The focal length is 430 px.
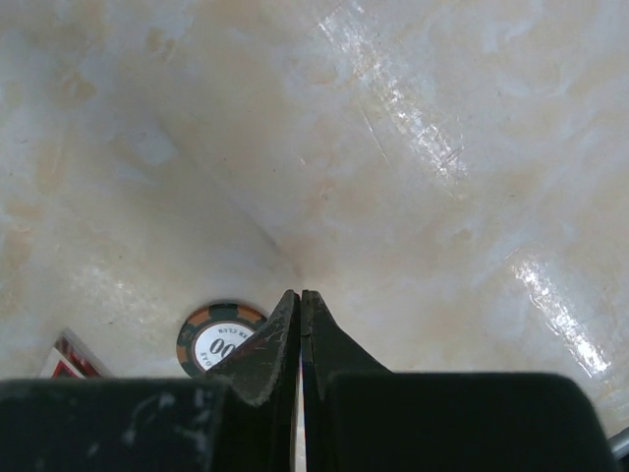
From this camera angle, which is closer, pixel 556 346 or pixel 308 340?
pixel 308 340

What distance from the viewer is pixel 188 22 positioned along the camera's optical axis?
126 mm

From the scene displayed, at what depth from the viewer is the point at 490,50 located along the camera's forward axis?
0.137 metres

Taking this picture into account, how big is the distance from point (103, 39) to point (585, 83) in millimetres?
156

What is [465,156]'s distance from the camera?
0.149m

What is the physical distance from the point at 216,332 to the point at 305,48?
10.7 cm

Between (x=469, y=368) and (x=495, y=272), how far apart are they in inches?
1.84

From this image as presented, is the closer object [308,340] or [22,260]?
[308,340]

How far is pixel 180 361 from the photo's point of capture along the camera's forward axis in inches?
6.62

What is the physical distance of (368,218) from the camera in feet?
0.506

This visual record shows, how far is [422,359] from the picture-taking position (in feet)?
0.593

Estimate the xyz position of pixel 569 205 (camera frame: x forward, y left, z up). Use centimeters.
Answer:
(16.0, -9.7, 1.2)

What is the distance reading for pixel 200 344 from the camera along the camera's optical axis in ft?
0.545

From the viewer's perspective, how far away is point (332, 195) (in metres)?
0.150

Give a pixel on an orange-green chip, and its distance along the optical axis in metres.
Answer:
(217,339), 0.166 metres

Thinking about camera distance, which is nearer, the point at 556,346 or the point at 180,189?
the point at 180,189

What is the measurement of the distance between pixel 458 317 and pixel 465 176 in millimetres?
59

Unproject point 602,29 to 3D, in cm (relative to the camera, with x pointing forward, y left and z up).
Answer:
(13.7, -9.4, 6.7)
